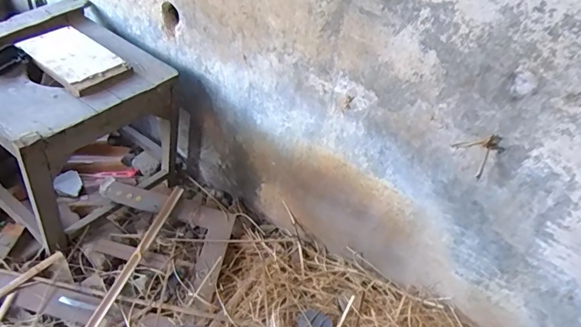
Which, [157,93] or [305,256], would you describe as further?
[305,256]

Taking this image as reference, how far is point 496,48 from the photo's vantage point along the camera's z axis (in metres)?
0.703

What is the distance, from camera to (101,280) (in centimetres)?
108.3

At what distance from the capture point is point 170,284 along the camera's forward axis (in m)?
1.082

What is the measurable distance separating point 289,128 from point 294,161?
96 millimetres

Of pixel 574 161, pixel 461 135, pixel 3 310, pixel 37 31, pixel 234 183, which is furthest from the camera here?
pixel 234 183

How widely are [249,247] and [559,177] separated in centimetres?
76.7

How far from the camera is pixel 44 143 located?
33.62 inches

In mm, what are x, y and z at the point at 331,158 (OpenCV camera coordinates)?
(100, -13, 1028)

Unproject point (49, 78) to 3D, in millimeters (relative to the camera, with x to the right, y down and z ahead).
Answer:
(-613, -216, 1036)

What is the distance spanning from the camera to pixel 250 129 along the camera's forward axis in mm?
1117

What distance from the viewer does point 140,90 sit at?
3.291 ft

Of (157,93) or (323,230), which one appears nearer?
(157,93)

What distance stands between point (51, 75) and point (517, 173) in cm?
106.2

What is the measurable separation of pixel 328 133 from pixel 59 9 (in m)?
0.856

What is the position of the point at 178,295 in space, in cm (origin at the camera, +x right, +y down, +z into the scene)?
(-28.5, 33.5, 107.2)

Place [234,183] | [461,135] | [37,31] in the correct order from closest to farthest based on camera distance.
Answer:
1. [461,135]
2. [37,31]
3. [234,183]

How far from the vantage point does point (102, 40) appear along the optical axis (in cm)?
115.9

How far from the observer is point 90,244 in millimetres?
1127

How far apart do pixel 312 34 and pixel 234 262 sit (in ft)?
2.160

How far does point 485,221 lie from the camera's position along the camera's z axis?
2.949 feet

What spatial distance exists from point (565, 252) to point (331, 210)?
0.510 metres

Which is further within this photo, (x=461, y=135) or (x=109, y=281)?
(x=109, y=281)
